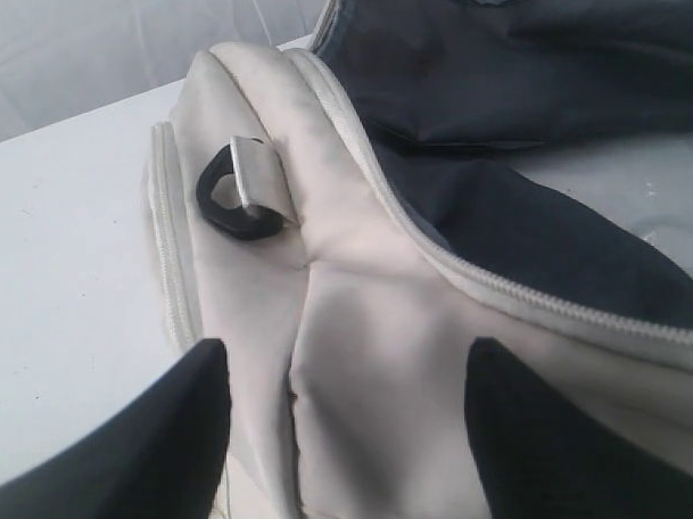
depth of the spot at column 277, row 147
[cm] Format: JSON Answer: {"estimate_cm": 21.3}
What's the camera's distance to the spot located at column 240, row 204 (cm)? Format: JSON Answer: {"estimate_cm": 19.4}
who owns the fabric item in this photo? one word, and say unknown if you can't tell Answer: unknown
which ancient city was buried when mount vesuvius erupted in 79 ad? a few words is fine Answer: pompeii, along with herculaneum
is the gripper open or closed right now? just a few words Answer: it's open
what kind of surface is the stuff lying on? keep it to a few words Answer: a plain, light-coloured flat surface
